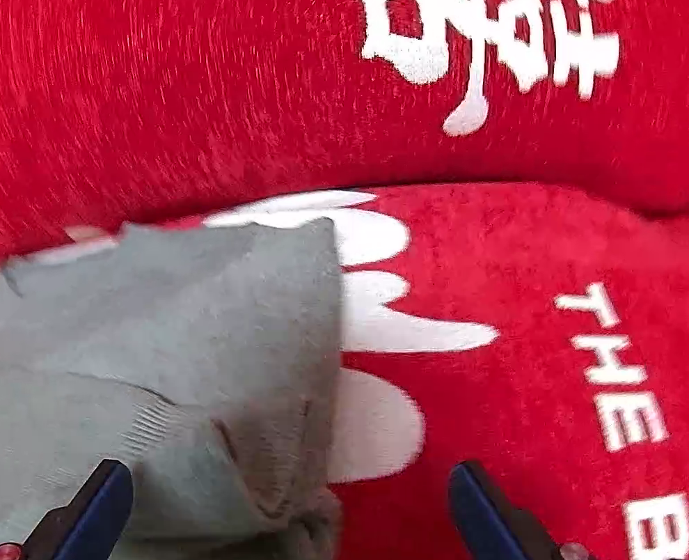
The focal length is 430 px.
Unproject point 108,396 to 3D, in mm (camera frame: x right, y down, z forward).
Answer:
(-113, 53, 177)

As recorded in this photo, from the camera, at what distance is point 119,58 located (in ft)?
0.700

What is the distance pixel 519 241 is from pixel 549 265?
2.7cm

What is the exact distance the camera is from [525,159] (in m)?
0.285

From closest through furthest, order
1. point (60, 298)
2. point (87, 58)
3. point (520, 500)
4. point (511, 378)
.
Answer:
point (520, 500)
point (511, 378)
point (87, 58)
point (60, 298)

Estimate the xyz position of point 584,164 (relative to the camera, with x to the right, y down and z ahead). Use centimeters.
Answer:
(18.4, -9.4, 28.4)

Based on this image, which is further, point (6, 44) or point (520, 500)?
point (6, 44)

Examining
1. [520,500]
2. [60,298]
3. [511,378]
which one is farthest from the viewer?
[60,298]

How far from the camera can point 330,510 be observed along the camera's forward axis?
4.86 inches

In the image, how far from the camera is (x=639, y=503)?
12.4 cm

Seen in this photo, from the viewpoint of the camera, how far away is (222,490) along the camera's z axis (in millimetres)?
108

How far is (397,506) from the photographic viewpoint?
137 millimetres

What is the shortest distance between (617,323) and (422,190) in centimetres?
16.7

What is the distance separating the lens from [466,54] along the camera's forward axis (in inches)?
9.00

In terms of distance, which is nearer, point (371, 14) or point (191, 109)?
point (371, 14)

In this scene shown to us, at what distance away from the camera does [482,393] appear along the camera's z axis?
0.172m

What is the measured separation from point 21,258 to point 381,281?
1.020ft

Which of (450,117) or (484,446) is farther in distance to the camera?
(450,117)

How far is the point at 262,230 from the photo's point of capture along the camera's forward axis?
0.264 meters

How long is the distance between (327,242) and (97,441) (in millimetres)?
150

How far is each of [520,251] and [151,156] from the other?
9.54 inches

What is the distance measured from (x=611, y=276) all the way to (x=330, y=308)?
17.4 cm

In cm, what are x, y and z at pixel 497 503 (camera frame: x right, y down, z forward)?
(3.7, 5.0, 8.6)
